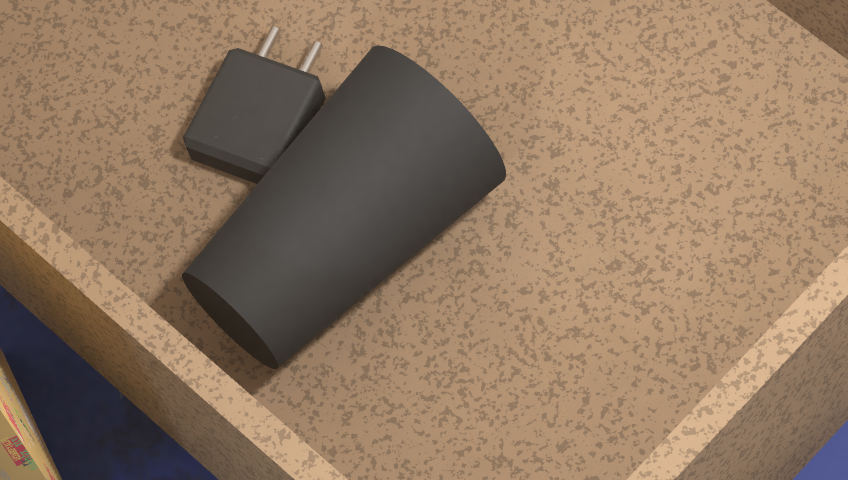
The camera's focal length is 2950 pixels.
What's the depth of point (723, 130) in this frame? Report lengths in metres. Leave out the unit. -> 1.152
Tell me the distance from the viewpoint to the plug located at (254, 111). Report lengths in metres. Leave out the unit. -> 1.160
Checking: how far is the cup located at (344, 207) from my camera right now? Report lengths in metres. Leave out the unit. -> 1.085
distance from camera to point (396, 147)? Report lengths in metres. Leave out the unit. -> 1.090
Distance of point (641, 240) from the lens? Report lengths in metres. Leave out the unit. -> 1.136
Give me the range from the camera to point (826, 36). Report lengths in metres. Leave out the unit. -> 1.157
